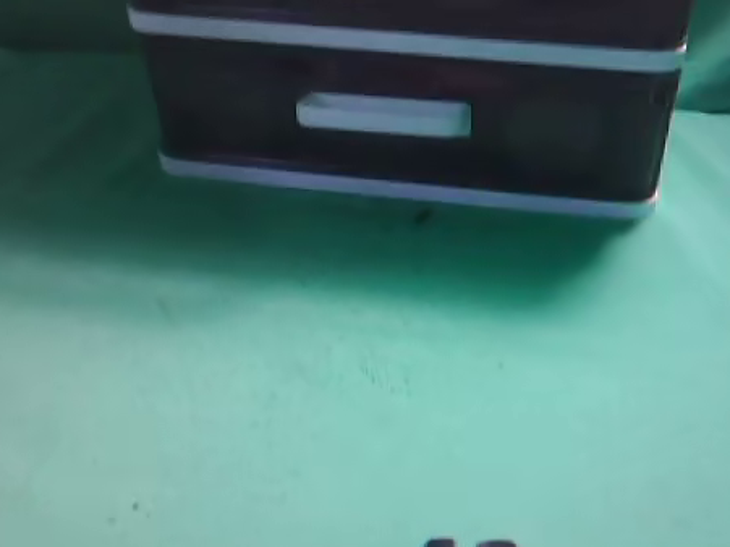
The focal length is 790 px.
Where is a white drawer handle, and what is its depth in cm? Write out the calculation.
Location: (322, 109)
Opposite edges: (296, 109), (469, 121)
Apparent span = √((469 - 296)² + (121 - 109)²) = 173 px
Physical span ≈ 10.1 cm
Distance from the camera = focal length · physical span / apparent span = 790 · 10.1 / 173 = 46.1 cm
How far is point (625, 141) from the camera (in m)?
0.466
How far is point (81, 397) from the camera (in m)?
0.352
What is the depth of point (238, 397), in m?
0.355
